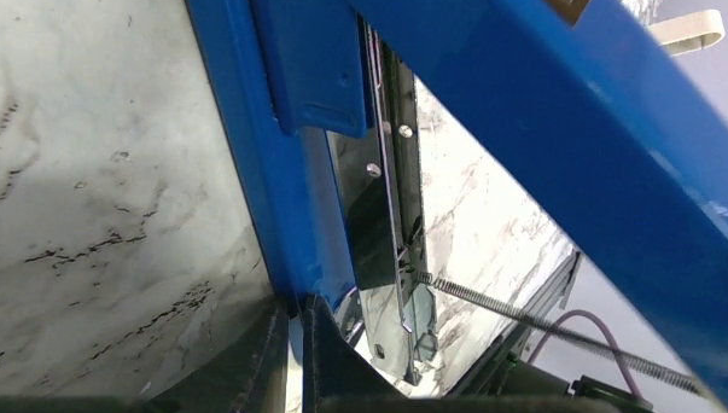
> Range to the spot at (x=19, y=44)?
a: 0.23 m b: 0.13 m c: 0.07 m d: 0.42 m
c
> Check: the spot at (x=194, y=70) nearer than 0.042 m to camera?
a: No b: Yes
a
> Is the spot at (x=584, y=21) at less than 0.04 m from the camera?
a: No b: Yes
a
